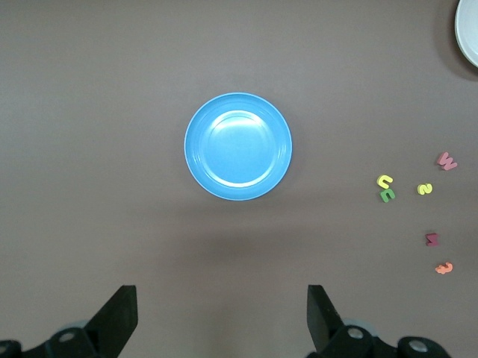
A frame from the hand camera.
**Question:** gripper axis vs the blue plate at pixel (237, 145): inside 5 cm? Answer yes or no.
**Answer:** No.

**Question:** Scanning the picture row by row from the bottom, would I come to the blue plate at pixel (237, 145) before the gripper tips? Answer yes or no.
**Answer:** No.

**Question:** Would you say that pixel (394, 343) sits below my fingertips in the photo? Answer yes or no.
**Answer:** Yes.

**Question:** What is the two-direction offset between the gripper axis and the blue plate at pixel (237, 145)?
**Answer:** Right: 0.3 cm, up: 9.7 cm.

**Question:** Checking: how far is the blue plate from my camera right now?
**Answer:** Approx. 54.7 cm.

